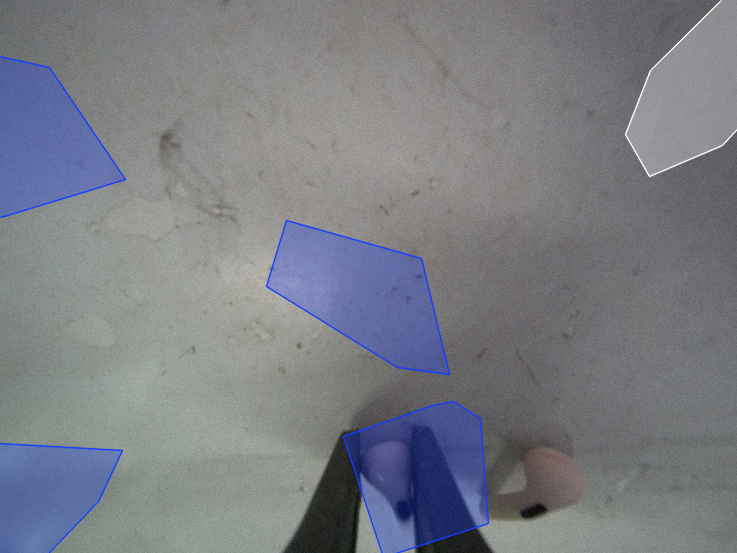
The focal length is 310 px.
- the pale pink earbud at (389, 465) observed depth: 9 cm
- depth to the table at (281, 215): 8 cm
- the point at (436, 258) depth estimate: 8 cm
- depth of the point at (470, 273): 8 cm
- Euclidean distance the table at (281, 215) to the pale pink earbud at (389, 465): 7 cm
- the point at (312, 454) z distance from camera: 11 cm
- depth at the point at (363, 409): 10 cm
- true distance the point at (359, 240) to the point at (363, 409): 5 cm
